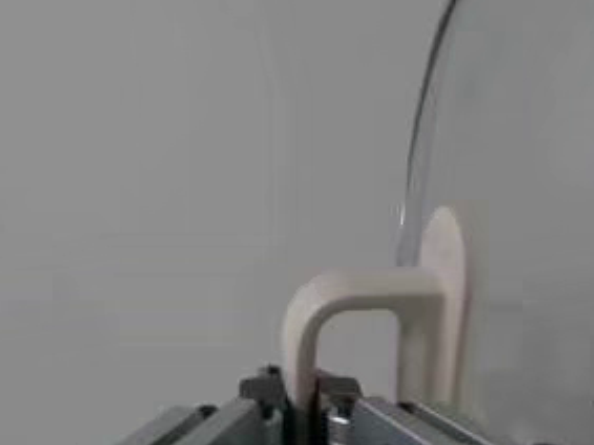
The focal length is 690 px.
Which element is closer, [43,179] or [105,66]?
[105,66]

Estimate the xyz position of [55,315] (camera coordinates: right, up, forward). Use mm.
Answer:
(-255, -98, 712)

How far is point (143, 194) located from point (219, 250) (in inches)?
3.56

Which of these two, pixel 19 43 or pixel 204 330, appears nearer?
pixel 19 43

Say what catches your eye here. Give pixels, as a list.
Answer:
- handle [368, 324]

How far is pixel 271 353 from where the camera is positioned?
2.319 ft

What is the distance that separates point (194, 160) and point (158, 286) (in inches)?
5.48

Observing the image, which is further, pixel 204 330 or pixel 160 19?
pixel 204 330

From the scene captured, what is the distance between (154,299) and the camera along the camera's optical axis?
2.278 ft

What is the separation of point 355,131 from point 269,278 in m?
0.166

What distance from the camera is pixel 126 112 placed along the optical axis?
624 millimetres

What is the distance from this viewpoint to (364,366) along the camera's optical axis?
71.1cm

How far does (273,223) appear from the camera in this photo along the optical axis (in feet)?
2.146

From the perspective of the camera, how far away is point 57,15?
23.54 inches

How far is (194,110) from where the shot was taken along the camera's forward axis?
2.030 feet

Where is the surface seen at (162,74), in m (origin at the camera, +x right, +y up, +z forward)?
(-0.120, 0.131, 0.609)

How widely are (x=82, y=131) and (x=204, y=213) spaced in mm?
136

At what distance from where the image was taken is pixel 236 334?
70.3cm
